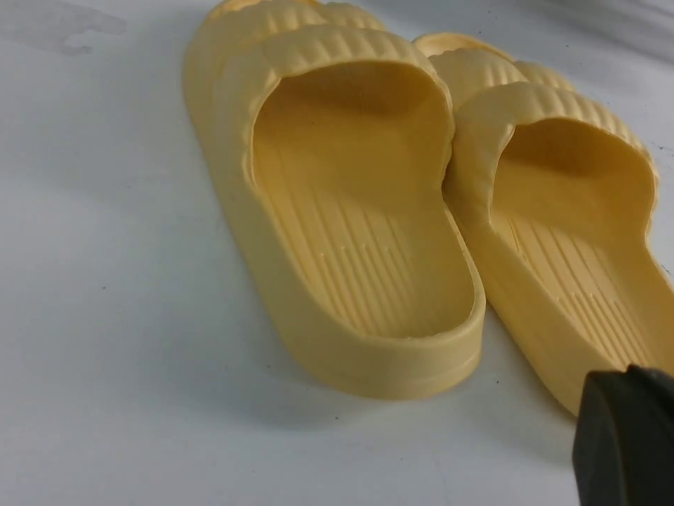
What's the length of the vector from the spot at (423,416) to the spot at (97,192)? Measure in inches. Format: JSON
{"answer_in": 5.8}
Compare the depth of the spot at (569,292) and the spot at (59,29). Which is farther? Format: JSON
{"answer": "spot at (59,29)"}
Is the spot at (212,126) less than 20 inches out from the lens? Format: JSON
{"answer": true}
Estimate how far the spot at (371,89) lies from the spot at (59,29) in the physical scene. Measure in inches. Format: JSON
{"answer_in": 5.9}
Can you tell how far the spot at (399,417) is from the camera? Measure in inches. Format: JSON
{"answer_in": 8.6}
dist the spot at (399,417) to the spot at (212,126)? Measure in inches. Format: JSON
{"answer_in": 5.3}
